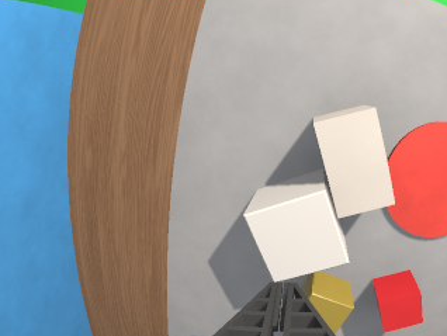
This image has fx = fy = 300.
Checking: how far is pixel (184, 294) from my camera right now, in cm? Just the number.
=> 29.9
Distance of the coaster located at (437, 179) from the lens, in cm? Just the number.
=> 19.6
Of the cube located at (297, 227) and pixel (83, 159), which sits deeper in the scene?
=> pixel (83, 159)
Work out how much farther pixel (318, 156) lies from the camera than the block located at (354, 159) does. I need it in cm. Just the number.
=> 5.0
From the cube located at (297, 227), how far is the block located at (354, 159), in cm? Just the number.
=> 5.7
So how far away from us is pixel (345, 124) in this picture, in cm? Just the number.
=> 17.3
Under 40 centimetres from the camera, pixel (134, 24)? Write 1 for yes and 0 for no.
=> 1
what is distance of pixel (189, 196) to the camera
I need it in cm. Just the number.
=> 26.7
